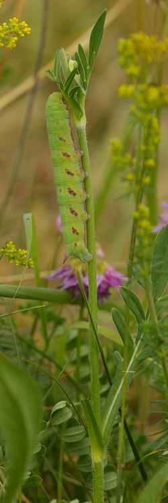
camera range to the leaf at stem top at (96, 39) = 24 cm
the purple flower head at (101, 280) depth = 32 cm
